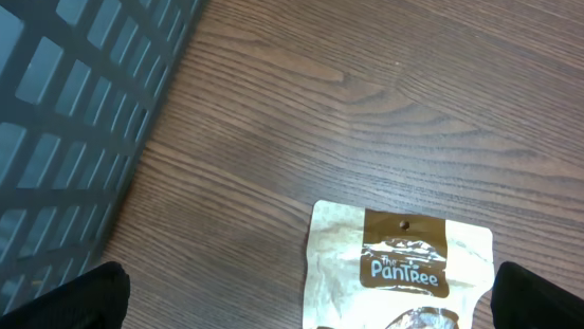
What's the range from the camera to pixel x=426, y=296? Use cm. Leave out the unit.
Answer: 26.9
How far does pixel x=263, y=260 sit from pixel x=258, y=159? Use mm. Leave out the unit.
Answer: 87
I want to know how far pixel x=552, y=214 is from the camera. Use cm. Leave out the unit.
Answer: 29.6
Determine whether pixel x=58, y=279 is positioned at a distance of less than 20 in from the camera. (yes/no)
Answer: yes
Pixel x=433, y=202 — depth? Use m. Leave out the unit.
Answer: 0.298
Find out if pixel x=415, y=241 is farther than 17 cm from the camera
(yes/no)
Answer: yes
